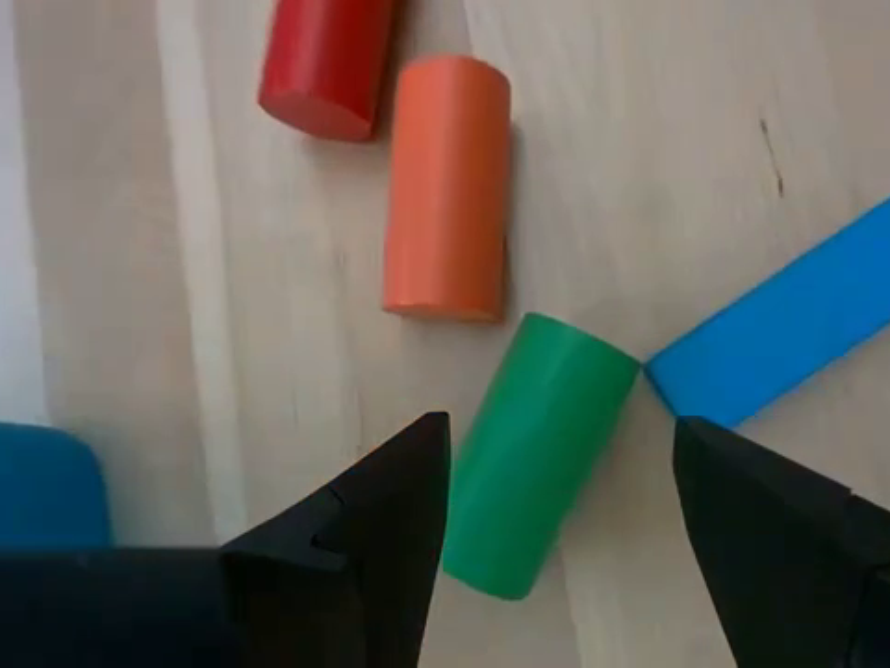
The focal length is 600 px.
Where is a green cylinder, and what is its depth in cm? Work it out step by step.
Pixel: (533, 455)
Edge pixels: (464, 584), (588, 335)
Span in the image = √((588 − 464)² + (584 − 335)²) = 278 px
True span ≈ 6.1 cm
Distance from the camera = focal length × true span / span in the image = 600 × 6.1 / 278 = 13.2 cm
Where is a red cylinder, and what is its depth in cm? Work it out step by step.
Pixel: (327, 67)
Edge pixels: (265, 53), (386, 74)
Span in the image = √((386 − 265)² + (74 − 53)²) = 123 px
True span ≈ 3.0 cm
Distance from the camera = focal length × true span / span in the image = 600 × 3.0 / 123 = 14.6 cm
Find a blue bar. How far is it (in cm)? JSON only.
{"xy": [807, 305], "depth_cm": 13.7}
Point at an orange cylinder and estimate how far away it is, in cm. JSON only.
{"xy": [447, 186], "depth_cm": 13.8}
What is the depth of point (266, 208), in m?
0.172
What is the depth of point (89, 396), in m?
0.174
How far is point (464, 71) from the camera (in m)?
0.139
